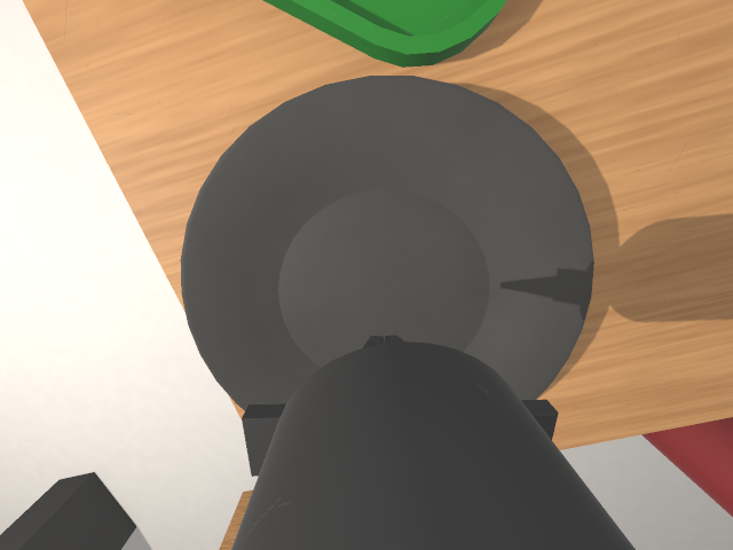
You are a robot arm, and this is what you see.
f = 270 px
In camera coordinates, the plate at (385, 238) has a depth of 19 centimeters.
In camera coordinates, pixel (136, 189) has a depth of 18 centimeters.
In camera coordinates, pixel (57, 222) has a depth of 98 centimeters.
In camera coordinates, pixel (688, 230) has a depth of 19 centimeters.
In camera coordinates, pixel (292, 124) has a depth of 15 centimeters.
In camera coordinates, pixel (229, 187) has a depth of 16 centimeters.
